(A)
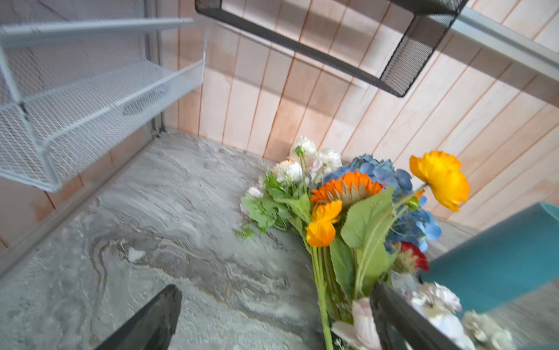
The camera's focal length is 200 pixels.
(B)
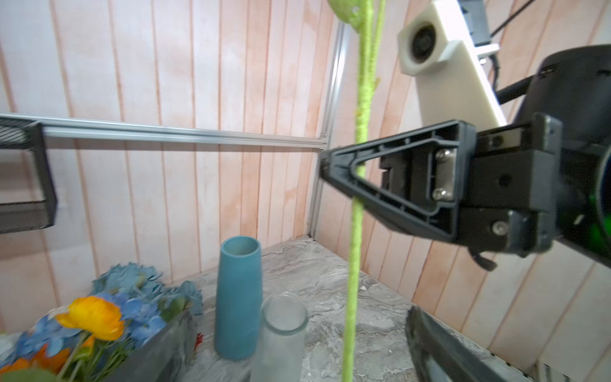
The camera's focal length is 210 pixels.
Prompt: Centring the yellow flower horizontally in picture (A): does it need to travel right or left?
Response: Left

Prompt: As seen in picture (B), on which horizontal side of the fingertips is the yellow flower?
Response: Left

